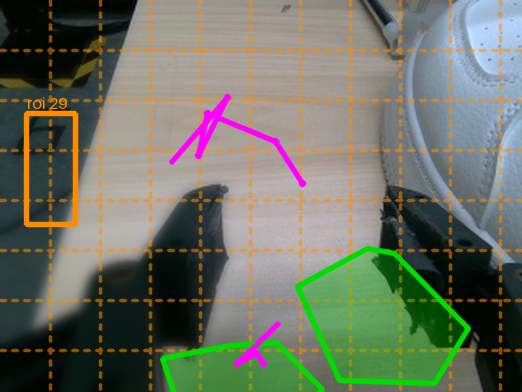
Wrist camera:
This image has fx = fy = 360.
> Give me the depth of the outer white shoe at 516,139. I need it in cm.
10.5 centimetres
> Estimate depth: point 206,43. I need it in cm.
23.4 centimetres
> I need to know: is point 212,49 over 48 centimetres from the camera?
nope
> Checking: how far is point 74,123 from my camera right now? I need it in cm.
109.7 centimetres
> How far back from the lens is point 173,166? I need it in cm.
16.5 centimetres
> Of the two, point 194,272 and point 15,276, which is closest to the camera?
point 194,272
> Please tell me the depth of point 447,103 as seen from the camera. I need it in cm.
13.0 centimetres
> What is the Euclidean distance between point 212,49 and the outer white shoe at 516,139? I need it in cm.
18.3 centimetres
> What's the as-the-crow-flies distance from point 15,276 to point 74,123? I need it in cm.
50.6 centimetres
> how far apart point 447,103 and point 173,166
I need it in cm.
11.8 centimetres
